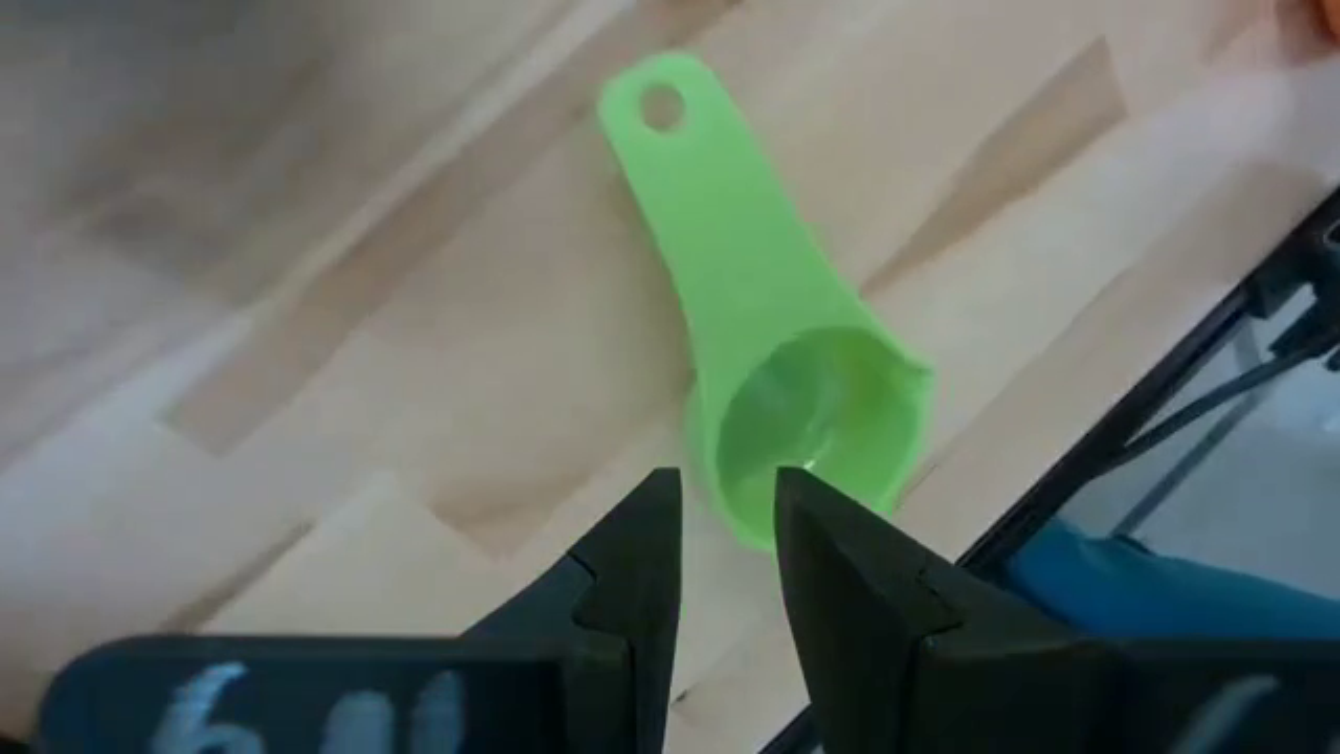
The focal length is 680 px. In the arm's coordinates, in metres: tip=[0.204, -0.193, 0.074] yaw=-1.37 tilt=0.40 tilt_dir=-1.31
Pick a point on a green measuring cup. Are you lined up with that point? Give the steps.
Green measuring cup: pixel (811, 390)
Going straight down, the gripper lands at: (587, 358)
Gap right in the image ≈ 0.064 m
Gap up in the image ≈ -0.014 m
Image right, in the arm's axes = (cos(yaw), sin(yaw)) = (cos(-1.37), sin(-1.37)) = (0.199, -0.980)
Image up, in the arm's axes = (-sin(yaw), cos(yaw)) = (0.980, 0.199)
Move = gap right × image right + gap up × image up = 0.064 × (0.199, -0.980) + (-0.014) × (0.980, 0.199) = (-0.001, -0.066) m
New position = tip + move = (0.204, -0.193) + (-0.001, -0.066) = (0.203, -0.259) m
Length of the move = √((-0.001)² + (-0.066)²) = 0.066 m
Lined up (within 0.02 m)? 0.066 ≥ 0.02, so no
